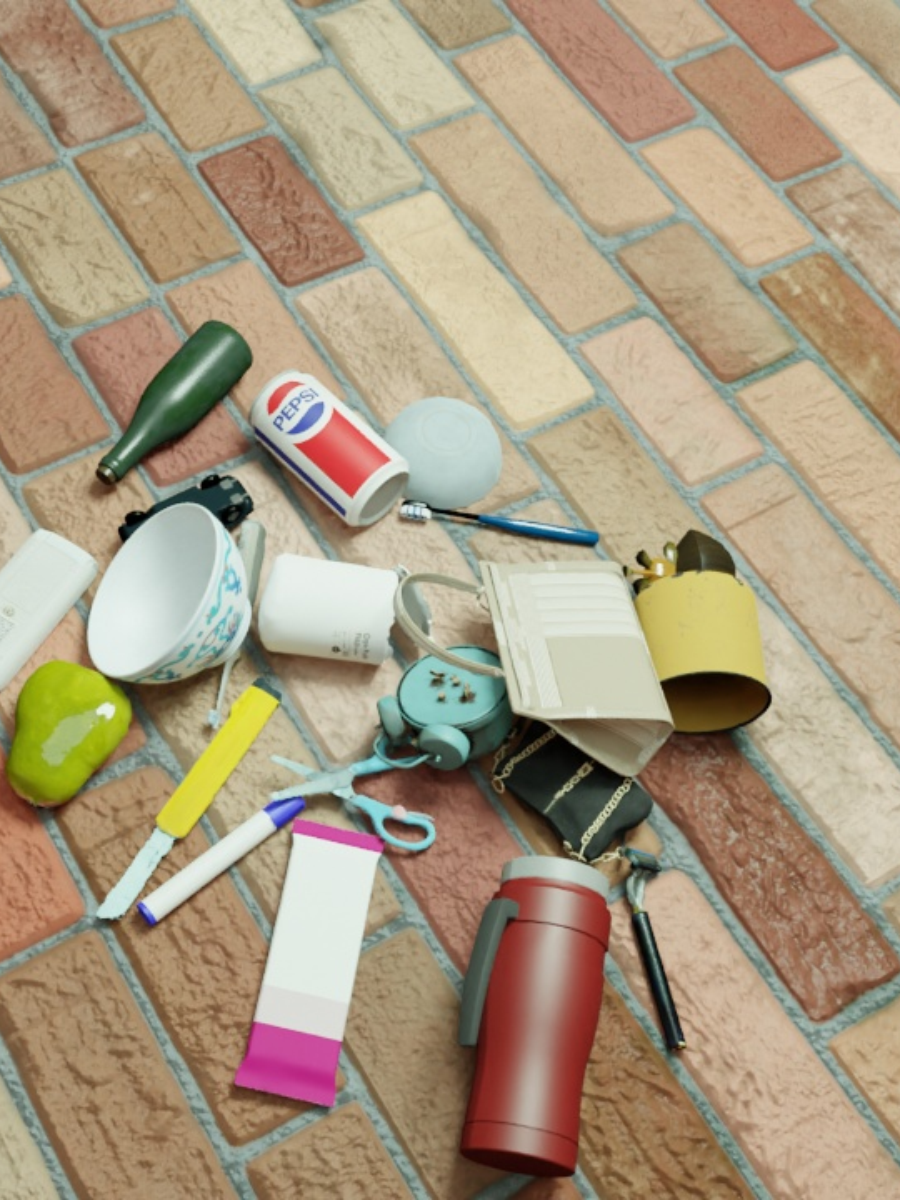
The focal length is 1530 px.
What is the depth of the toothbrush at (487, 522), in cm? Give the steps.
Edge pixels: (398, 508), (599, 538)
Actual size across the view ≈ 16.9 cm
Apparent size = √((599 - 398)² + (538 - 508)²) = 203 px
Depth = focal length · actual size / apparent size = 1530 · 16.9 / 203 = 127.4 cm
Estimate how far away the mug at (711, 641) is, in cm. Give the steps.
Edge pixels: (684, 571), (734, 728)
Actual size across the view ≈ 12.8 cm
Apparent size = √((734 - 684)² + (728 - 571)²) = 165 px
Depth = focal length · actual size / apparent size = 1530 · 12.8 / 165 = 118.7 cm
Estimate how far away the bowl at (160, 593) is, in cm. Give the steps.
Edge pixels: (170, 506), (170, 683)
Actual size across the view ≈ 13.4 cm
Apparent size = 683 - 506 = 177 px
Depth = focal length · actual size / apparent size = 1530 · 13.4 / 177 = 115.8 cm
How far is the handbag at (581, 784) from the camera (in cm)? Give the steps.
Edge pixels: (512, 736), (624, 839)
Actual size across the view ≈ 11.4 cm
Apparent size = √((624 - 512)² + (839 - 736)²) = 152 px
Depth = focal length · actual size / apparent size = 1530 · 11.4 / 152 = 114.8 cm
